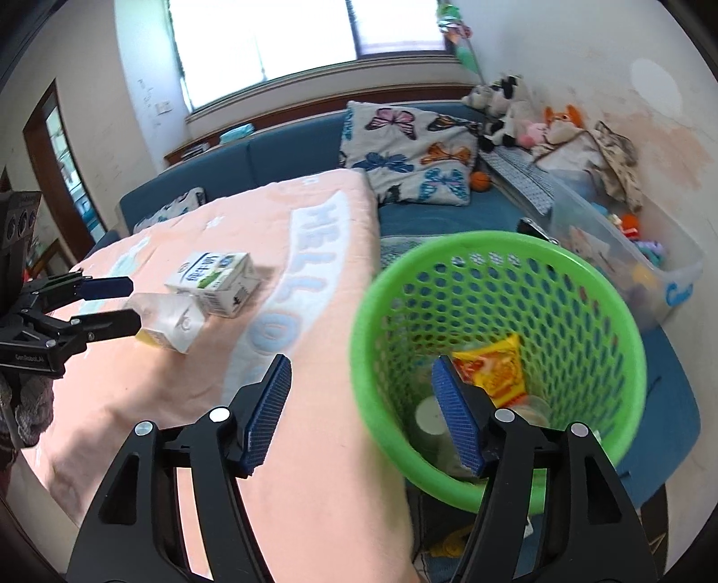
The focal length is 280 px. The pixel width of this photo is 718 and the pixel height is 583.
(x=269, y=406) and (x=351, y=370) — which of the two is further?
(x=351, y=370)

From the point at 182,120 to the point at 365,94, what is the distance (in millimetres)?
1449

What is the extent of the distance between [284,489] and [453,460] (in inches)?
8.71

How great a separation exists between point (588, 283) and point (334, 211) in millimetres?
360

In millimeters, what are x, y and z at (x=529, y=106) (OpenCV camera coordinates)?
(689, -751, 791)

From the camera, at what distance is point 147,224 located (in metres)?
1.19

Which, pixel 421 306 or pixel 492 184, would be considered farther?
pixel 492 184

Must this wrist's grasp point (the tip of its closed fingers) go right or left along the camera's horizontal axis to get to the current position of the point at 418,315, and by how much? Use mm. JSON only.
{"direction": "right", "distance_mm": 64}

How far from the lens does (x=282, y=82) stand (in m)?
1.45

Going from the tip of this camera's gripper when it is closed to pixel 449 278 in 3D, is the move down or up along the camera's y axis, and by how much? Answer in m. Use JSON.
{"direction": "up", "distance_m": 0.049}

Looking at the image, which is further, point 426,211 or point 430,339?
point 426,211

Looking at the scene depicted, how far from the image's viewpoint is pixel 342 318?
251 millimetres

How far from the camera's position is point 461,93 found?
1.18 meters

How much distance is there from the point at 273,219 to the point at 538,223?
31.35 inches

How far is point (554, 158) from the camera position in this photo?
0.66 meters

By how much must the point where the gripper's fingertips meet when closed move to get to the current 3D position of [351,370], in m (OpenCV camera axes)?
(-0.009, 0.022, 0.065)

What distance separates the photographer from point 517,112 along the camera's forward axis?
0.82m

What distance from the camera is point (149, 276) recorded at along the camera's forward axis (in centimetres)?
38.7

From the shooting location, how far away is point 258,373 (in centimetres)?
22.1

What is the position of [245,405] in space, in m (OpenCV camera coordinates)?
(-0.039, 0.039, 0.080)

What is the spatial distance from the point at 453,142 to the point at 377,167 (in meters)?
0.35

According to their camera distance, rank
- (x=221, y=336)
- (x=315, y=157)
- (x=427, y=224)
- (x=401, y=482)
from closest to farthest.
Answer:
(x=401, y=482)
(x=221, y=336)
(x=427, y=224)
(x=315, y=157)

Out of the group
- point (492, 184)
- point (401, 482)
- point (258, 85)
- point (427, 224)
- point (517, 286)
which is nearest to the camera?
point (401, 482)

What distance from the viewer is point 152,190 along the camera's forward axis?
1.22m

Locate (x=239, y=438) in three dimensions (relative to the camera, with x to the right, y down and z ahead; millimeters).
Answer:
(-36, 44, 66)

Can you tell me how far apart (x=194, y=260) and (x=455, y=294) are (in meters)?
0.33

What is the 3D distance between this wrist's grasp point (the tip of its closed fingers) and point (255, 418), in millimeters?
65
